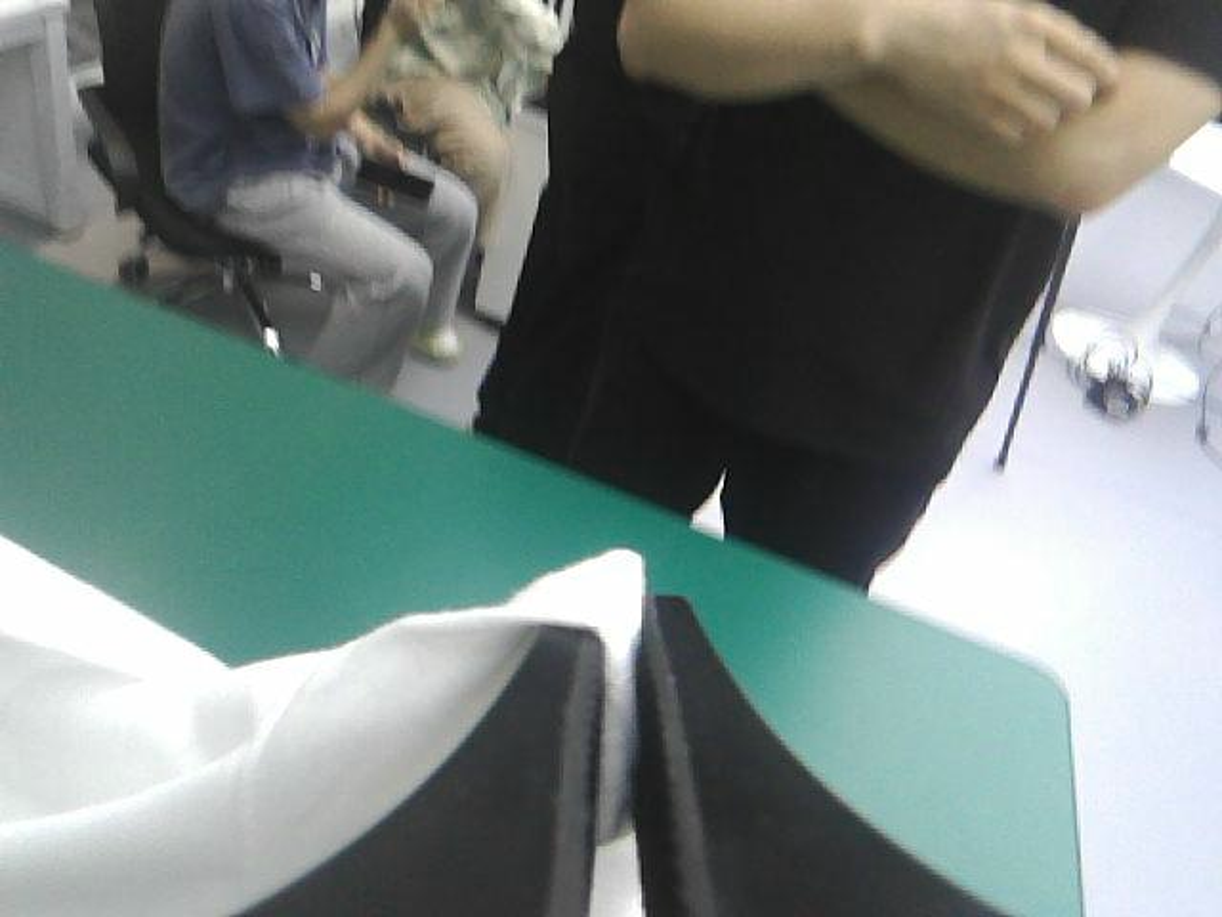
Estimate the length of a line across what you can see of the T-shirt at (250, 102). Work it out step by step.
True size ≈ 27.1 cm
Edge pixels: (158, 109), (317, 98)
Size in the image = √((317 - 158)² + (109 - 98)²) = 159 px
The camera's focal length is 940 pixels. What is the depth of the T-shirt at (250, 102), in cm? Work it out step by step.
Depth = focal length · true size / size in the image = 940 · 27.1 / 159 = 160.2 cm
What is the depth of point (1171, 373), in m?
2.652
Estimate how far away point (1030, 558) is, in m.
1.990
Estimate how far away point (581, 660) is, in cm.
9.9
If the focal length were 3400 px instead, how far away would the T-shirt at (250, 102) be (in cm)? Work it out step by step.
Depth = focal length · true size / size in the image = 3400 · 27.1 / 159 = 579.5 cm
